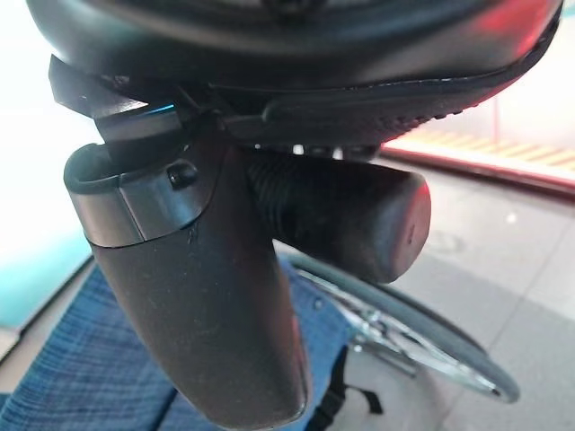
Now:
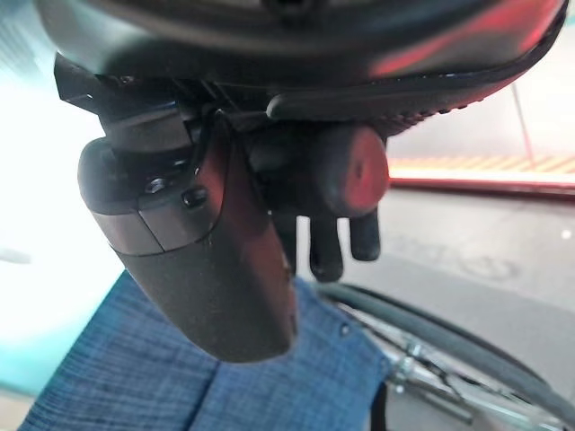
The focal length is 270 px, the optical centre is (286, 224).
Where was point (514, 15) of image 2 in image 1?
on the gripper
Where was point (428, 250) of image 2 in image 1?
hidden
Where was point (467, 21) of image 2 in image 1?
on the gripper
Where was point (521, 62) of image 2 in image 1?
on the gripper
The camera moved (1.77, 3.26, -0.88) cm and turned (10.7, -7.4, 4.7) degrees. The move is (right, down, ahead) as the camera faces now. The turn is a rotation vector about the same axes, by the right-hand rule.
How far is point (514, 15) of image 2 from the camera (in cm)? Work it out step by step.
Same point in image 1: it moves with the camera, so can't triangulate
Depth by eye ≈ 4.5 cm
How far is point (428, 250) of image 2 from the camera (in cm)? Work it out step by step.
Same point in image 1: hidden, so can't triangulate
Depth by eye ≈ 84.1 cm
